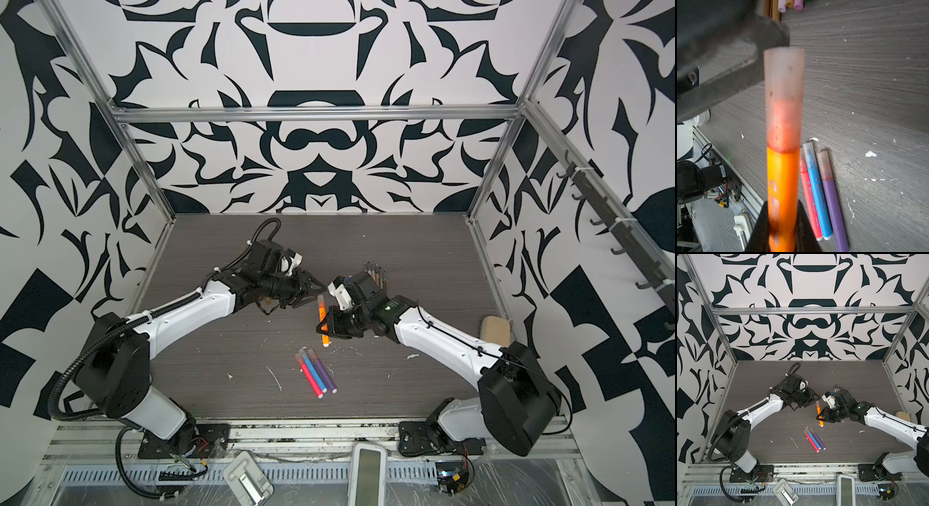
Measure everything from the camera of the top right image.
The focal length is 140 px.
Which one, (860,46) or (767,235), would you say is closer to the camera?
(767,235)

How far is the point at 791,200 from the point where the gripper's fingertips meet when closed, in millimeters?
34

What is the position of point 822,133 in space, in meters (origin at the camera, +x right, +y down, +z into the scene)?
(0.026, 0.010, 0.211)

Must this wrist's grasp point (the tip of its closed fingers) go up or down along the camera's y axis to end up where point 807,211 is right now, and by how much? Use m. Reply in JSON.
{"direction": "down", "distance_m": 0.084}

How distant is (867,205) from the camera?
0.606ft

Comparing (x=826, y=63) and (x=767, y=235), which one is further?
(x=826, y=63)

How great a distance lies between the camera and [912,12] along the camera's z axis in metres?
0.148

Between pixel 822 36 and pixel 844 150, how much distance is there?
0.146 m

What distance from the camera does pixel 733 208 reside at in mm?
390

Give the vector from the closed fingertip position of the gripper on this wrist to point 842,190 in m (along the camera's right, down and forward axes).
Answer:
(0.067, 0.031, 0.109)

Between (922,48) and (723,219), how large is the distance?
1.994 feet

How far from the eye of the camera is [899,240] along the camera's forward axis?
0.170 m

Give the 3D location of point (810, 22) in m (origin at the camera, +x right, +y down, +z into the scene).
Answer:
(0.009, -0.138, 0.205)

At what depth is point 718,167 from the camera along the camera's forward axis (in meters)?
0.383

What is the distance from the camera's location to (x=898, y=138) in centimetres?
16.2

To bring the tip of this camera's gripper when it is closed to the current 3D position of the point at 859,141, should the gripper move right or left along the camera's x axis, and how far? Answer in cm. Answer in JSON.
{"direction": "right", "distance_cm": 8.2}

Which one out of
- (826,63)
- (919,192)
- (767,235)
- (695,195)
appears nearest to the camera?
(767,235)

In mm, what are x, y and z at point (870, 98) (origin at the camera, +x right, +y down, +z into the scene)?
(74, -29, 173)

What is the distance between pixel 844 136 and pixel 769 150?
148 millimetres

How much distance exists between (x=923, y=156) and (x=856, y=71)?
0.105m

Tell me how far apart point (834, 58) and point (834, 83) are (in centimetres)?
2.9

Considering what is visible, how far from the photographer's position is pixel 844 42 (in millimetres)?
182

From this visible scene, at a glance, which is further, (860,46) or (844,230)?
(844,230)

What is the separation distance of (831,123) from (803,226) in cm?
14.6

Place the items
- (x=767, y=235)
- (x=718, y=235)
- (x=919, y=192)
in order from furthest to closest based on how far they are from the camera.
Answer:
(x=718, y=235) > (x=919, y=192) > (x=767, y=235)

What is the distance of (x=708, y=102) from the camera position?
6.3 centimetres

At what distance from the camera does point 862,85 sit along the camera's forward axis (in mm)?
176
